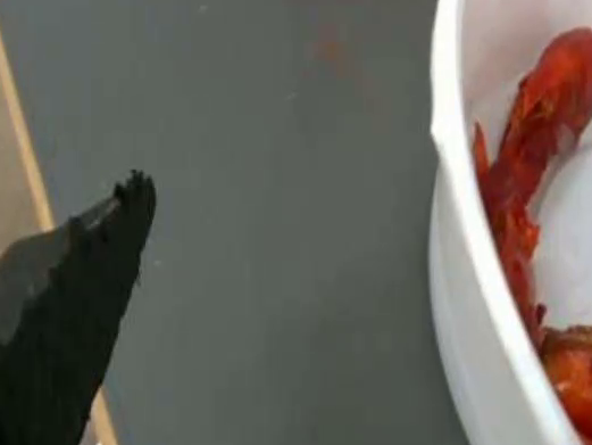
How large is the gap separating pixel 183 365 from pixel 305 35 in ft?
0.394

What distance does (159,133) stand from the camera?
0.738ft

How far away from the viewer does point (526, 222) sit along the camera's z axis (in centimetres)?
19.2

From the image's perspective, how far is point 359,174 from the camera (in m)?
0.223

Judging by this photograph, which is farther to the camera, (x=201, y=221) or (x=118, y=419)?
(x=201, y=221)

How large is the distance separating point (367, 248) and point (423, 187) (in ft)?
0.106

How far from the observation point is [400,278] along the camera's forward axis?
20.8 cm

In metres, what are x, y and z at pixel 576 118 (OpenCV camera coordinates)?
(0.113, -0.031, 0.213)

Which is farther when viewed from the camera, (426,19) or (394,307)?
(426,19)

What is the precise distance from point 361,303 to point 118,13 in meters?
0.143

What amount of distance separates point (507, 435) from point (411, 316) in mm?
65

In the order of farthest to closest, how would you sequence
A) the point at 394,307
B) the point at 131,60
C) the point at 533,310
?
1. the point at 131,60
2. the point at 394,307
3. the point at 533,310

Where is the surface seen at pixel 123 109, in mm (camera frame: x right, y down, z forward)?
(-69, -34, 228)

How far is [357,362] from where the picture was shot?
197 millimetres

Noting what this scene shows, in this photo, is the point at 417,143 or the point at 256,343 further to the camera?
the point at 417,143

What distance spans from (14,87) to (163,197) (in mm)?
73

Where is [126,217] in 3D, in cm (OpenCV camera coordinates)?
(-3.3, -0.1, 11.0)

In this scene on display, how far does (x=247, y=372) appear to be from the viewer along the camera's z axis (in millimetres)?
194

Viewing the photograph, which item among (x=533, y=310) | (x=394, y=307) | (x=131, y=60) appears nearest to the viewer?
(x=533, y=310)

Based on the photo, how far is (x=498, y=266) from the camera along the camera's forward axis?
111 millimetres

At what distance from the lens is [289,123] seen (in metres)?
0.230

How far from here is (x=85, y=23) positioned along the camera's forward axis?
0.793 feet

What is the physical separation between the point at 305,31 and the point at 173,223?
3.51 inches
